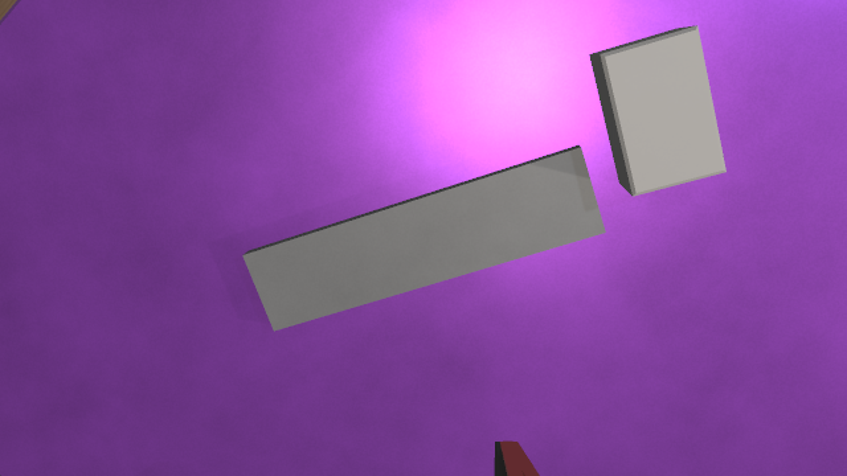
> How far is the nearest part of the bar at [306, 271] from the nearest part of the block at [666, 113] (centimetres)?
0.9
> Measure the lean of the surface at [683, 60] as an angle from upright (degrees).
90
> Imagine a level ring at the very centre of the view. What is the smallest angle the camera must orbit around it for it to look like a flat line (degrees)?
74
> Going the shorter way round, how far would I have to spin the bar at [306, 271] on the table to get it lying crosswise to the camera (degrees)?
19
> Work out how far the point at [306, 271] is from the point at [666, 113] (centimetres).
13.4
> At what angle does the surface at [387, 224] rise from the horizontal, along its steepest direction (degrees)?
0
